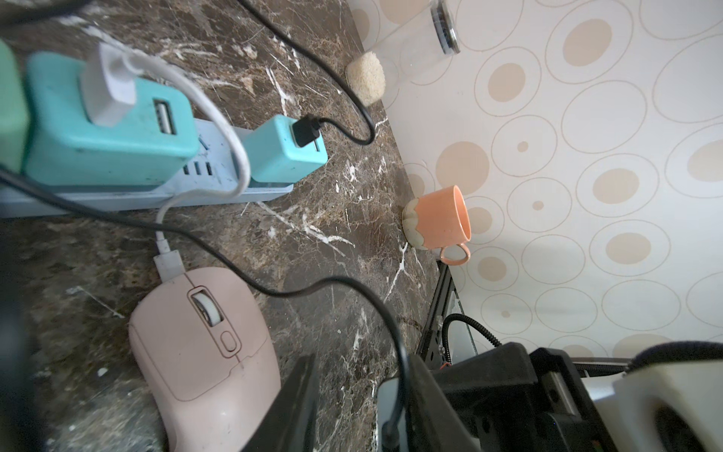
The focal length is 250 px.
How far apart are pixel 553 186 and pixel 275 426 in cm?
57.9

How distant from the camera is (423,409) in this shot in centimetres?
6.8

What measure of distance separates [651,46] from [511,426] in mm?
537

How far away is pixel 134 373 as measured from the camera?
0.123 meters

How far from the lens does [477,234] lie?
56.9cm

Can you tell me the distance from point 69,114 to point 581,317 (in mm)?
745

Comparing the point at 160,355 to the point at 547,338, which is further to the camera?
the point at 547,338

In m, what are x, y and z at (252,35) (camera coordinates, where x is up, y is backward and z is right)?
(0.170, -0.241, -0.101)

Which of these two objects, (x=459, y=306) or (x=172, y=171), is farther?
(x=459, y=306)

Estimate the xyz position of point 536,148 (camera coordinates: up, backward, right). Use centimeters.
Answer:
(13.4, -46.9, 33.1)

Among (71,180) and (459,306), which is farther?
(459,306)

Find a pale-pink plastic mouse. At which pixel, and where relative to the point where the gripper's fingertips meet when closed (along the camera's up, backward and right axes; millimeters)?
[204, 345], offset (-4, -27, -75)

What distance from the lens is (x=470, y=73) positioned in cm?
47.5

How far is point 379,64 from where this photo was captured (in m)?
0.378

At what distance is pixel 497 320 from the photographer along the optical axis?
617 mm

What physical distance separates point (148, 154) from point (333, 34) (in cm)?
39.2

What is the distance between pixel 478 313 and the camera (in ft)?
2.072

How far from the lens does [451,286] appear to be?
590 mm
